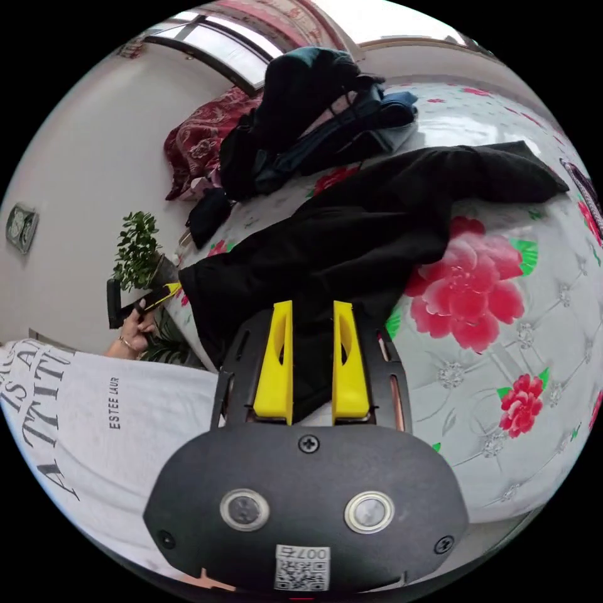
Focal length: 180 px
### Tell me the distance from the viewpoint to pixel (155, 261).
780 mm

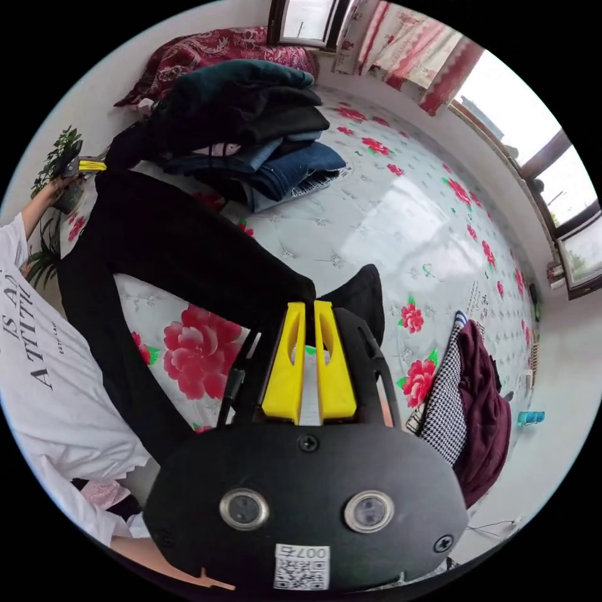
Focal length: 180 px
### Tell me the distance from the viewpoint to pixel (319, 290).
411 mm

